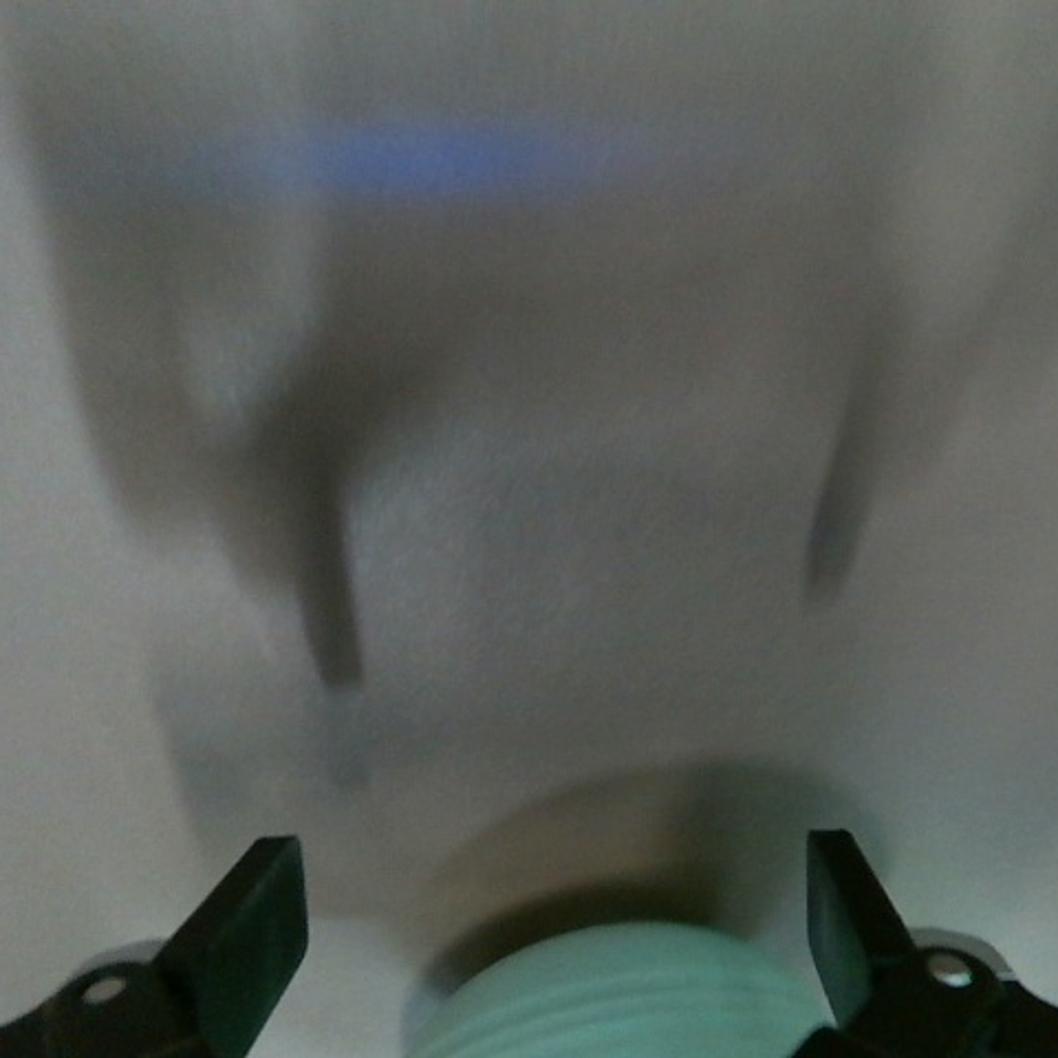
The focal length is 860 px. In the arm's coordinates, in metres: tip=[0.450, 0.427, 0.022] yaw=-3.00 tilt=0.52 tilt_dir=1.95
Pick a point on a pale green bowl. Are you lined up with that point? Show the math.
Pale green bowl: at (642, 990)
Spot straight below the gripper: (552, 770)
Offset right in the image ≈ 0.014 m
Offset up in the image ≈ -0.028 m
Image right, in the arm's axes = (cos(yaw), sin(yaw)) = (cos(-3.00), sin(-3.00)) = (-0.990, -0.141)
Image up, in the arm's axes = (-sin(yaw), cos(yaw)) = (0.141, -0.990)
Move = offset right × image right + offset up × image up = 0.014 × (-0.990, -0.141) + (-0.028) × (0.141, -0.990) = (-0.018, 0.026) m
New position = tip + move = (0.450, 0.427) + (-0.018, 0.026) = (0.432, 0.453) m
Length of the move = √((-0.018)² + 0.026²) = 0.032 m
Lined up (within 0.02 m)? 0.032 ≥ 0.02, so no
